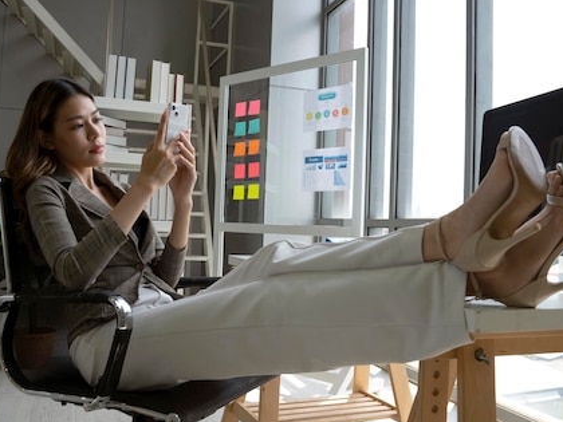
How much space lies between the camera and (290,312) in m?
1.00

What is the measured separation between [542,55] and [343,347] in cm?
195

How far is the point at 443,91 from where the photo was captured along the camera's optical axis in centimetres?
311

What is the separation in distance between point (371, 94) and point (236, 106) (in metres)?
0.91

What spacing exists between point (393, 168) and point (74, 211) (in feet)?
7.50

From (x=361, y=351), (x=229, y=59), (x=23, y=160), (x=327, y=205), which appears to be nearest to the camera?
(x=361, y=351)

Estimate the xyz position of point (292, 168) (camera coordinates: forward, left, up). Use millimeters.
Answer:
(3226, -60, 229)

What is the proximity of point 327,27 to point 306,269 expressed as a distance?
363 centimetres

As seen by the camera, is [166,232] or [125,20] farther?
[125,20]

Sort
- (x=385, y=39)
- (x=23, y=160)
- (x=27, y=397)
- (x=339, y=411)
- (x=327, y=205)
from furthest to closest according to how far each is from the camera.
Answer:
(x=385, y=39) → (x=327, y=205) → (x=27, y=397) → (x=339, y=411) → (x=23, y=160)

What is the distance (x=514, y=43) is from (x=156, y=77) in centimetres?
238

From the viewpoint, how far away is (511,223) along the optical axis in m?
0.87

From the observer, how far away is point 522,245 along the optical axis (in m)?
0.91

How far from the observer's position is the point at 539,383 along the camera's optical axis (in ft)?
8.25

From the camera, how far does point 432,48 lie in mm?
3217

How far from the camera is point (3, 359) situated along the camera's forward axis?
4.06ft

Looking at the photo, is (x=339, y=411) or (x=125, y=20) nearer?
(x=339, y=411)

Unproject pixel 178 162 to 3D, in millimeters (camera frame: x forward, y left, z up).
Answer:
(1532, 261, 123)

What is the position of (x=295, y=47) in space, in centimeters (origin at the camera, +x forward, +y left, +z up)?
(438, -10, 119)

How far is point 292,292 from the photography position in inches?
40.0

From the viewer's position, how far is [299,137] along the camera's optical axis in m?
3.22

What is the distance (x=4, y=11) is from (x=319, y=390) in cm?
482

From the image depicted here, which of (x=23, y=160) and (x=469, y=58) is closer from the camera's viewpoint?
(x=23, y=160)
